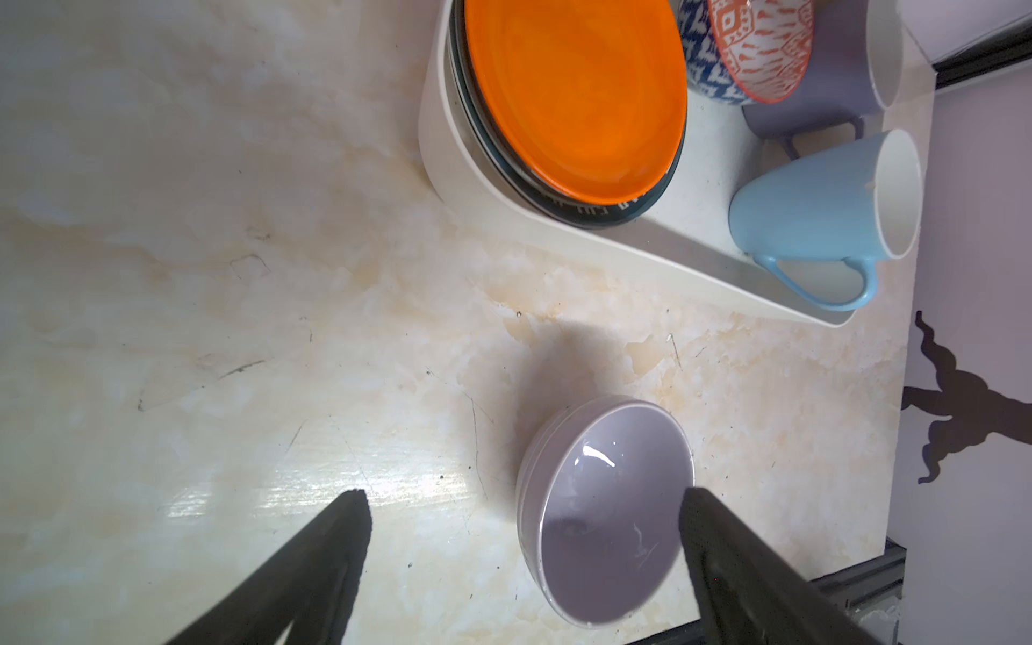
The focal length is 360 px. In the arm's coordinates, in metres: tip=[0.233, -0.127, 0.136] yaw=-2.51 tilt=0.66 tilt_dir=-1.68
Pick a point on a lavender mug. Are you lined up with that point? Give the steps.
Lavender mug: at (847, 88)
Going straight down, the gripper lands at: (413, 407)
Gap right in the image ≈ 0.298 m
Gap up in the image ≈ 0.204 m
Image right, in the arm's axes = (cos(yaw), sin(yaw)) = (cos(-2.51), sin(-2.51)) = (-0.807, -0.590)
Image up, in the arm's axes = (-sin(yaw), cos(yaw)) = (0.590, -0.807)
Move = gap right × image right + gap up × image up = 0.298 × (-0.807, -0.590) + 0.204 × (0.590, -0.807) = (-0.120, -0.340) m
Goal = tip + move = (0.233, -0.127) + (-0.120, -0.340) = (0.113, -0.467) m
Distance to move = √((-0.120)² + (-0.340)²) = 0.361 m
Lined up (within 0.02 m)? 0.361 ≥ 0.02, so no
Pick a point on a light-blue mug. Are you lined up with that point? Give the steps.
Light-blue mug: at (836, 207)
Going straight down, the gripper lands at: (413, 407)
Gap right in the image ≈ 0.269 m
Gap up in the image ≈ 0.117 m
Image right, in the arm's axes = (cos(yaw), sin(yaw)) = (cos(-2.51), sin(-2.51)) = (-0.807, -0.590)
Image up, in the arm's axes = (-sin(yaw), cos(yaw)) = (0.590, -0.807)
Move = gap right × image right + gap up × image up = 0.269 × (-0.807, -0.590) + 0.117 × (0.590, -0.807) = (-0.148, -0.253) m
Goal = tip + move = (0.233, -0.127) + (-0.148, -0.253) = (0.085, -0.380) m
Distance to move = √((-0.148)² + (-0.253)²) = 0.293 m
Lined up (within 0.02 m)? 0.293 ≥ 0.02, so no
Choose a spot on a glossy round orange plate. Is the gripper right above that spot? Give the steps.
Glossy round orange plate: at (578, 65)
Going straight down, the gripper lands at: (413, 407)
Gap right in the image ≈ 0.087 m
Gap up in the image ≈ 0.184 m
Image right, in the arm's axes = (cos(yaw), sin(yaw)) = (cos(-2.51), sin(-2.51)) = (-0.807, -0.590)
Image up, in the arm's axes = (-sin(yaw), cos(yaw)) = (0.590, -0.807)
Move = gap right × image right + gap up × image up = 0.087 × (-0.807, -0.590) + 0.184 × (0.590, -0.807) = (0.038, -0.200) m
Goal = tip + move = (0.233, -0.127) + (0.038, -0.200) = (0.271, -0.327) m
Distance to move = √(0.038² + (-0.200)²) = 0.204 m
Lined up (within 0.02 m)? 0.204 ≥ 0.02, so no
